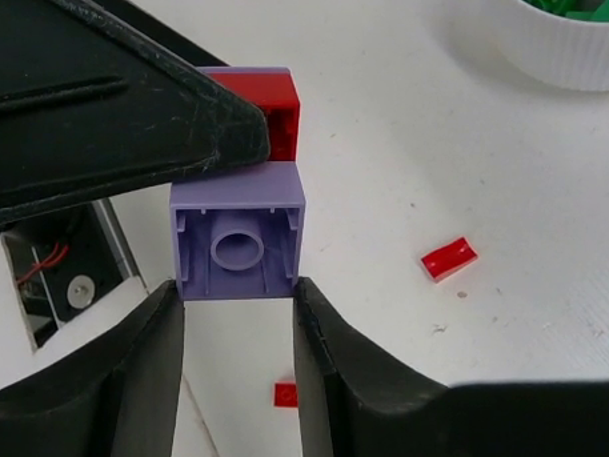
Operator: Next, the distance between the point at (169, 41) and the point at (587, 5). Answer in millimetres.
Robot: 262
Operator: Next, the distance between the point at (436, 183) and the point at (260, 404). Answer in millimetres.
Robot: 202
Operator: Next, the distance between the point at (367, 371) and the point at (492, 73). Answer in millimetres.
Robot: 354
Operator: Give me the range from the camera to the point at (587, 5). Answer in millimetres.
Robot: 314
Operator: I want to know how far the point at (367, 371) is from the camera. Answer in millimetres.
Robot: 83
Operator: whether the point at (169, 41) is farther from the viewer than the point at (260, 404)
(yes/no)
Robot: No.
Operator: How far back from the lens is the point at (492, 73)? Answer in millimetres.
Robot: 387
